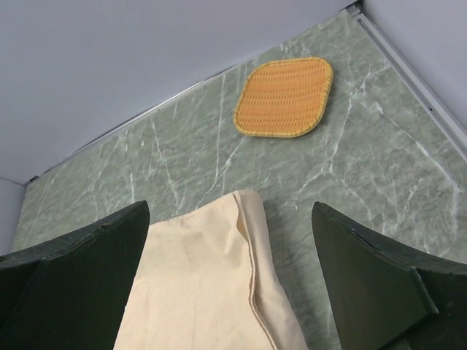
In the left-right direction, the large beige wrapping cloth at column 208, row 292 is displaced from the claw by four centimetres to the left.
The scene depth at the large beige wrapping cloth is forty-five centimetres.
